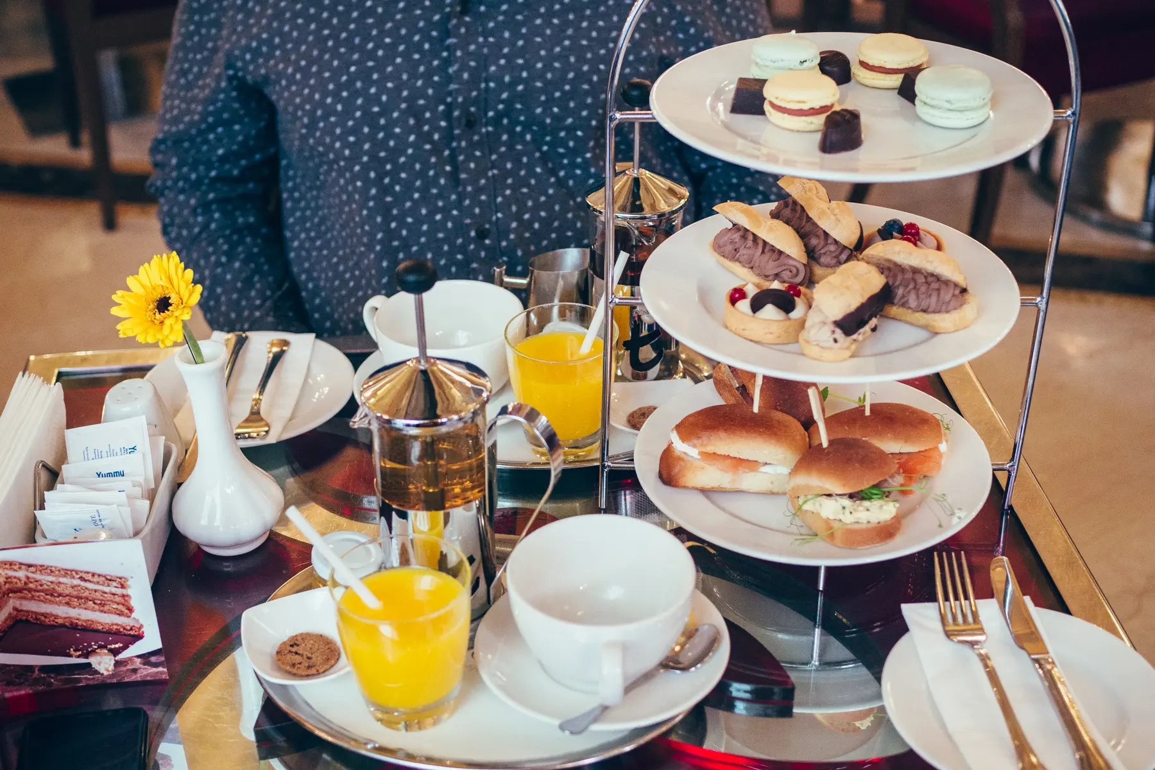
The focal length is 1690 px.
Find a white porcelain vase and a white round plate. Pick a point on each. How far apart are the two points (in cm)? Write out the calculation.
White porcelain vase: at (221, 469), depth ≈ 109.6 cm
White round plate: at (879, 112), depth ≈ 101.7 cm
Difference in the image plane ≈ 46.7 cm
Depth difference = 109.6 - 101.7 = 7.9 cm
Distance = sqrt(difference in the image plane^2 + depth difference^2) = sqrt(46.7^2 + 7.9^2) = 47.4 cm
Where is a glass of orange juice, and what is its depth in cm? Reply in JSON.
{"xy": [408, 629], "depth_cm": 91.8}
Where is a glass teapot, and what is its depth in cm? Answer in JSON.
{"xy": [444, 447], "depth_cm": 99.6}
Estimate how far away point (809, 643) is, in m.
1.040
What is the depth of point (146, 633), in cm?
101.3
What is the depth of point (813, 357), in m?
0.991
